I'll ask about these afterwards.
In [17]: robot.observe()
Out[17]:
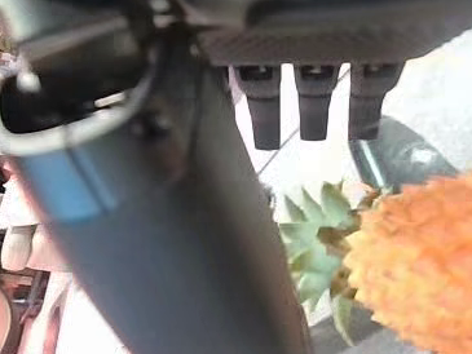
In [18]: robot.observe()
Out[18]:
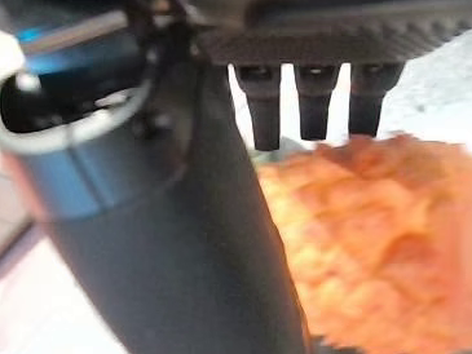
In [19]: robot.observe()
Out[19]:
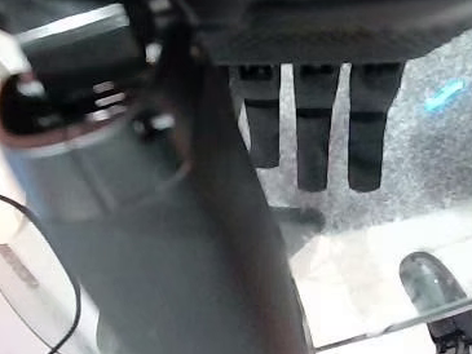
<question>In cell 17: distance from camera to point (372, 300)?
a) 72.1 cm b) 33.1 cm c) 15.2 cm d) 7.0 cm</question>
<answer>c) 15.2 cm</answer>
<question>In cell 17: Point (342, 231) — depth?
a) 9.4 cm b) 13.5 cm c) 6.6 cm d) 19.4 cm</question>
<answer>d) 19.4 cm</answer>
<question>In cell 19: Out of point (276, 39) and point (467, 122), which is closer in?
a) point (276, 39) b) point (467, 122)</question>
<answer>a) point (276, 39)</answer>
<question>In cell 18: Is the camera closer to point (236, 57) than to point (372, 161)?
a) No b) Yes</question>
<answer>b) Yes</answer>
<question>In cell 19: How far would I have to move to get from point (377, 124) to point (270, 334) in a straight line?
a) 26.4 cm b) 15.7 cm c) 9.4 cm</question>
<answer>c) 9.4 cm</answer>
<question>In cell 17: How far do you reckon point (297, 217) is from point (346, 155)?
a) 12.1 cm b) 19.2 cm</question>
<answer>a) 12.1 cm</answer>
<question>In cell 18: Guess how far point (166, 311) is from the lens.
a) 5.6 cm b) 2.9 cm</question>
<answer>a) 5.6 cm</answer>
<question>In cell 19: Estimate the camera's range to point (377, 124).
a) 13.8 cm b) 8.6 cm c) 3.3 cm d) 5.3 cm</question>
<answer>a) 13.8 cm</answer>
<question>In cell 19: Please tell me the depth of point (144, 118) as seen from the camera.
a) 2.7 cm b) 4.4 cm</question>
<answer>b) 4.4 cm</answer>
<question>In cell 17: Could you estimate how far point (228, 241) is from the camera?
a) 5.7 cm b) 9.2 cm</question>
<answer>a) 5.7 cm</answer>
